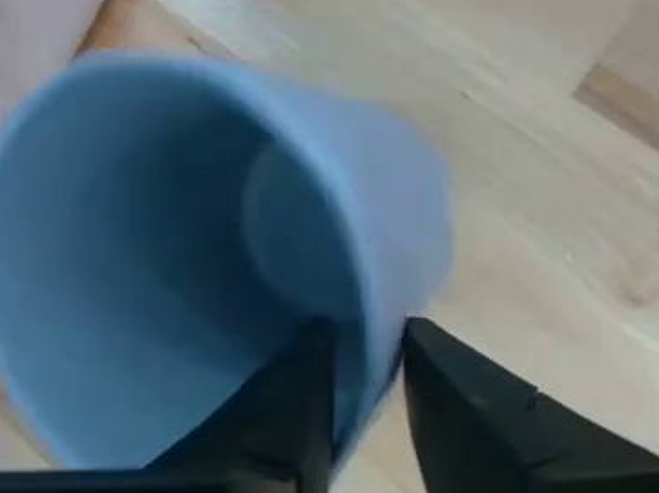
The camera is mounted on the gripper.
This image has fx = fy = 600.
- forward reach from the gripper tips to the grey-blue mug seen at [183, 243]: 2 in
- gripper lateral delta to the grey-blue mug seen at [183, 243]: Left: 2 in
